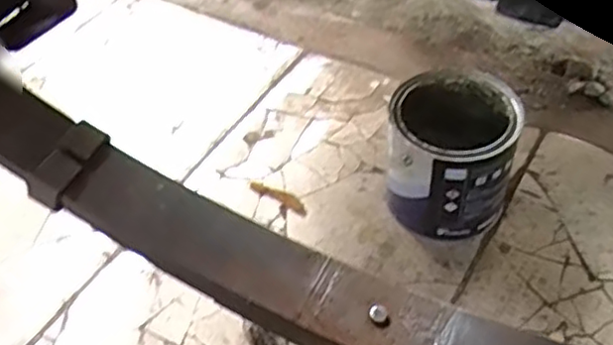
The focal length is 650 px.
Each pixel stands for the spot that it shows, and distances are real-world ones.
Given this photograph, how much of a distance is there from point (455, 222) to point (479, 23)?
1.417 feet

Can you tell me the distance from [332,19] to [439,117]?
1.239ft

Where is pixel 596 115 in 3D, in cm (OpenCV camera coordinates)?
(40.9, -8.0, 91.2)

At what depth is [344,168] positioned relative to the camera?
0.891 meters

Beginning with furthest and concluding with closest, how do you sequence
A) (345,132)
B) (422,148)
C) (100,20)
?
(100,20), (345,132), (422,148)

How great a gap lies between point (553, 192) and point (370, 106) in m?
0.287

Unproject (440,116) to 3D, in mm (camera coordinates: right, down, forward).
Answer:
(169, -70, 813)

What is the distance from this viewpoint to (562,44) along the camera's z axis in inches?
39.30

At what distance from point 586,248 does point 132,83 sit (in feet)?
2.316

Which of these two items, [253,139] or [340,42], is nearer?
[253,139]

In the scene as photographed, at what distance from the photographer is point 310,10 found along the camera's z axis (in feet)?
3.712

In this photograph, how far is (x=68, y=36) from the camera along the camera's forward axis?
1.097 meters

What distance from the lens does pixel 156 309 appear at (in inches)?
30.17

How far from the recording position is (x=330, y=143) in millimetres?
924

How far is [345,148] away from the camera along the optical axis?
35.96 inches

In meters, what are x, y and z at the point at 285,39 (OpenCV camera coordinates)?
(-0.036, -0.223, 1.081)

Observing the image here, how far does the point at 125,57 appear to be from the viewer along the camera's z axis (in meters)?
1.080

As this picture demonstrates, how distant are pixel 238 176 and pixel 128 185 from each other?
40.4 centimetres

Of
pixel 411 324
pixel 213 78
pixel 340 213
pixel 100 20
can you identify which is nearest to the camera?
pixel 411 324

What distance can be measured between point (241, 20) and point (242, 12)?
0.067 feet

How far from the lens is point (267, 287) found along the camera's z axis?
0.482m

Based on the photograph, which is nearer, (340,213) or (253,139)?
(340,213)
